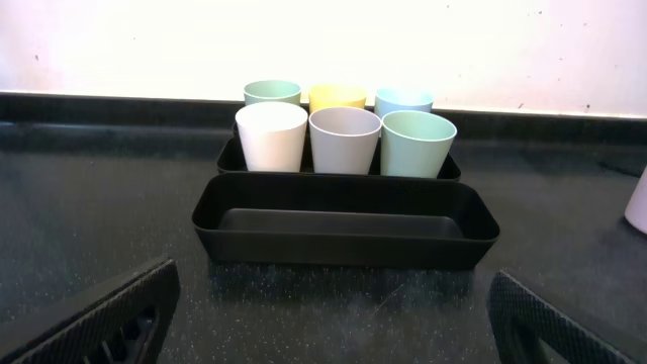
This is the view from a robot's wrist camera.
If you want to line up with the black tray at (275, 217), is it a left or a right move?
left
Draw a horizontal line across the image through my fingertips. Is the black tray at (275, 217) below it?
no
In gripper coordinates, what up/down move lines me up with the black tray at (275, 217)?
11.4 cm down
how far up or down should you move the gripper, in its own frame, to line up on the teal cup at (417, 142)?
3.7 cm down
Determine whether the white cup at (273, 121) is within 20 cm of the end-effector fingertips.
no
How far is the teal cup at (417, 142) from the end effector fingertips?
approx. 26.6 cm
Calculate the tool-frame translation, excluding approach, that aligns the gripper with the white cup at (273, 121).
7.1 cm left, 3.5 cm down
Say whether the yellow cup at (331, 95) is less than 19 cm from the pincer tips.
no
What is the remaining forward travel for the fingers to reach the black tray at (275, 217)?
approx. 21.9 cm
